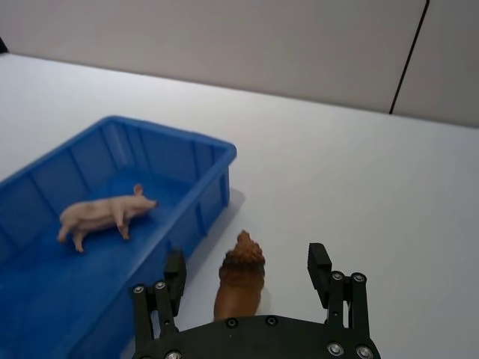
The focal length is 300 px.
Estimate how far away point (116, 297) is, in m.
0.184
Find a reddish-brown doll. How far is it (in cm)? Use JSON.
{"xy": [241, 283], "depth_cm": 20.3}
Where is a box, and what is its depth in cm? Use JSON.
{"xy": [215, 156], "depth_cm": 31.7}
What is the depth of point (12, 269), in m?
0.277
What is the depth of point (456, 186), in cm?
35.3
